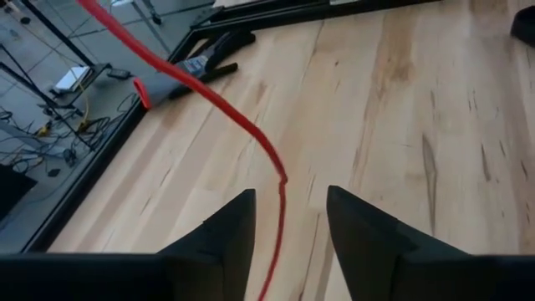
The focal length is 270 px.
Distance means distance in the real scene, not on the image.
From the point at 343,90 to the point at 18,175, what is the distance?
2521 millimetres

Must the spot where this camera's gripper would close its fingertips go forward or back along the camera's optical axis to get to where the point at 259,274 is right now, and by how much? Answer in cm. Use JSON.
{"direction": "forward", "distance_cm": 12.7}

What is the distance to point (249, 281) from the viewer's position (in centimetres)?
23.6

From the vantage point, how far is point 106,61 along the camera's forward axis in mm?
3003

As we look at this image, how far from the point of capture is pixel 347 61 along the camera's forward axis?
35.6 centimetres

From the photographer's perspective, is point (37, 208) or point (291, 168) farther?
point (37, 208)

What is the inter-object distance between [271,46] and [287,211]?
296 millimetres

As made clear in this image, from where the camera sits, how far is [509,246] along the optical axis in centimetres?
18.5

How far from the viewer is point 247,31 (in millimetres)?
481

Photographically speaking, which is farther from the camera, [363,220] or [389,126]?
[389,126]

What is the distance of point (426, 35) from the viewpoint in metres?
0.331

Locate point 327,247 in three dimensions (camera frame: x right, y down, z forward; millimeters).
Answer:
(50, 80, 229)

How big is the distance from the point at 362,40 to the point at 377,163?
20.1cm

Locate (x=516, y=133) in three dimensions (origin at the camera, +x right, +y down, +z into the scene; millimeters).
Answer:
(208, -17, 226)

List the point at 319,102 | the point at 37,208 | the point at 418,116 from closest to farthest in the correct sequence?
the point at 418,116, the point at 319,102, the point at 37,208

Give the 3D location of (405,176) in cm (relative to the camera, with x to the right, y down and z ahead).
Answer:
(12.1, 2.0, 24.0)

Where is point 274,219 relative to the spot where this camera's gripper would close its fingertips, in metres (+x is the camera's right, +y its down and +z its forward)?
(-0.005, 0.045, 0.152)

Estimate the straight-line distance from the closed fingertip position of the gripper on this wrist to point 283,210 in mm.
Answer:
160

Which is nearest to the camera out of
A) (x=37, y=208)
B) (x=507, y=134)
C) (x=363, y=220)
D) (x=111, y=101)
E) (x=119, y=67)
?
(x=363, y=220)

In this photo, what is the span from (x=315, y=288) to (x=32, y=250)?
35.9 cm

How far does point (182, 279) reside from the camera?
3.5cm

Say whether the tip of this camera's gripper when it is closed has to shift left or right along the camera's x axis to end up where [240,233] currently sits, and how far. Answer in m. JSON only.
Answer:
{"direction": "left", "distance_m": 0.018}

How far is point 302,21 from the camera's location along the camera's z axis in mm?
453

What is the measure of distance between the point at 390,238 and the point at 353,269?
0.075 ft

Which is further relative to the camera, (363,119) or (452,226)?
(363,119)

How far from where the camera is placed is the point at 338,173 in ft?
0.873

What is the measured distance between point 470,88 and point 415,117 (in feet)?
0.197
